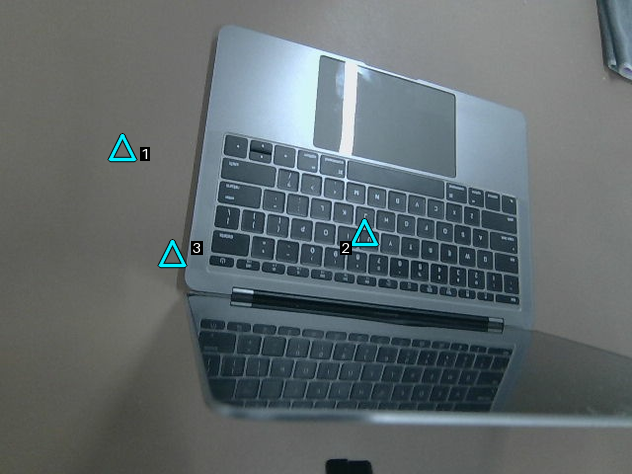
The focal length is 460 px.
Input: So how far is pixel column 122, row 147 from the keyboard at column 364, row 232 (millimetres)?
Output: Roughly 191 millimeters in a straight line.
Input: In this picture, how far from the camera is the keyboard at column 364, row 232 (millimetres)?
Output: Around 370 millimeters.
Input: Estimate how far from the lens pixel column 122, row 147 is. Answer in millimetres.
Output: Roughly 328 millimeters.
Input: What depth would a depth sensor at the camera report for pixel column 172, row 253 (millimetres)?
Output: It's about 325 millimeters away.
